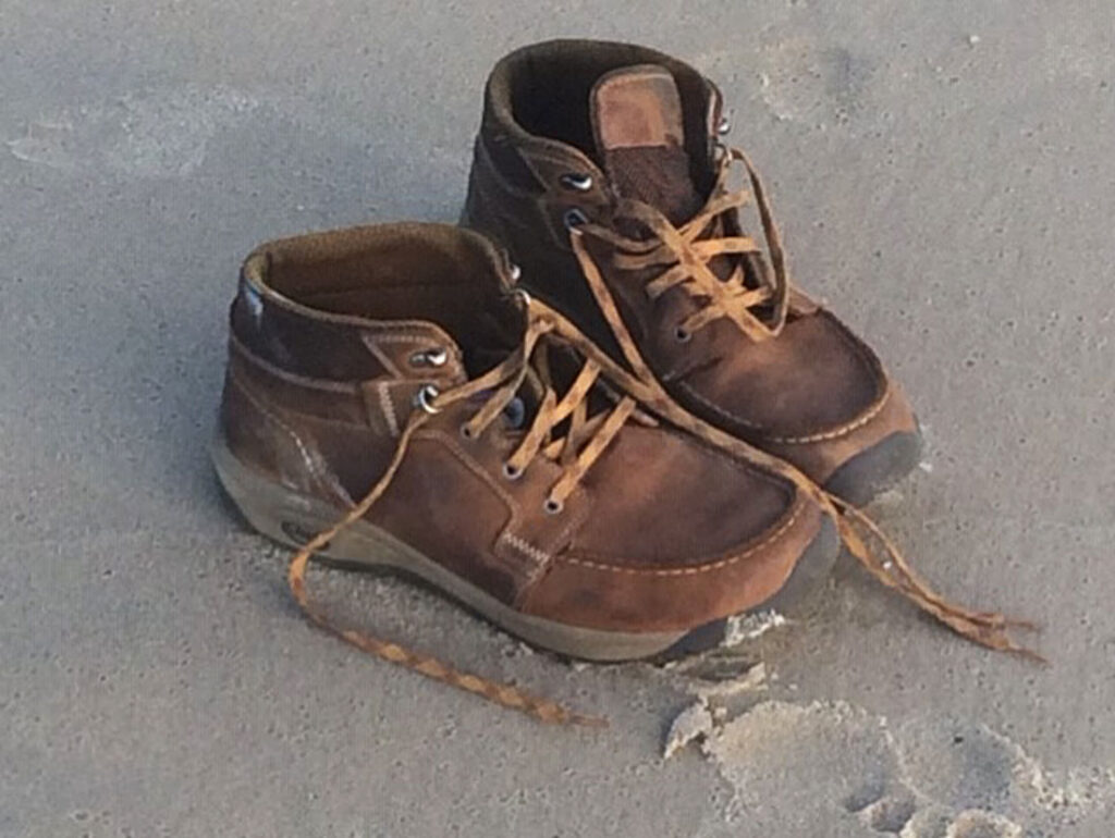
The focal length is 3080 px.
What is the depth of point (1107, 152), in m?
1.635
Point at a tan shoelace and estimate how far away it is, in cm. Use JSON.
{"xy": [734, 306], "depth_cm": 135.8}
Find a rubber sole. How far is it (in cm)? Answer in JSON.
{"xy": [393, 554], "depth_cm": 132.0}
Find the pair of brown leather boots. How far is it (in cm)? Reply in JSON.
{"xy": [571, 386], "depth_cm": 132.8}
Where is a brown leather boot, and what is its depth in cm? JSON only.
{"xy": [490, 456], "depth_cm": 128.8}
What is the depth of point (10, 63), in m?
1.674
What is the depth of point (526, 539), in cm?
128.4
